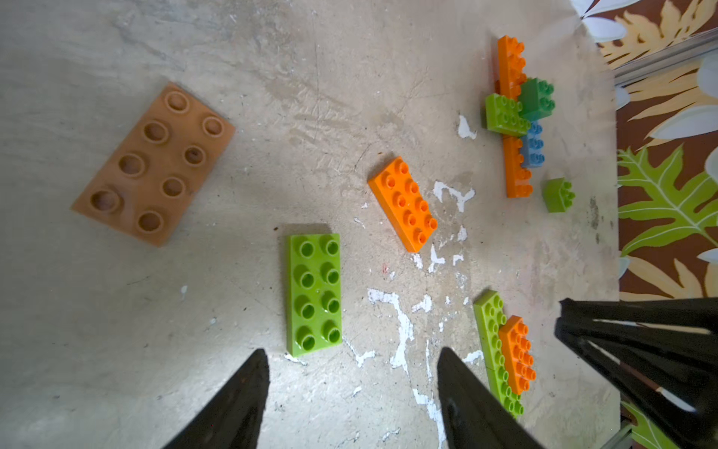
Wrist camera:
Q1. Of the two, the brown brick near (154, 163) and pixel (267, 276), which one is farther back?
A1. pixel (267, 276)

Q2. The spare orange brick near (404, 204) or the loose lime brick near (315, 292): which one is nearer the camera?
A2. the loose lime brick

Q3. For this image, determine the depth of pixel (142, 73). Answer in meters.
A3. 0.115 m

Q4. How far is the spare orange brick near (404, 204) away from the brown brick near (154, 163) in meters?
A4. 0.143 m

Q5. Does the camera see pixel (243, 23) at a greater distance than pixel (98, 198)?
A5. yes

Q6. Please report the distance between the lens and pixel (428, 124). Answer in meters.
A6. 0.221 m

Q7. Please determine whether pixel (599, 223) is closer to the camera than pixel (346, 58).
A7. no

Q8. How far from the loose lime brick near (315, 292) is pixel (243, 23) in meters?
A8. 0.148 m

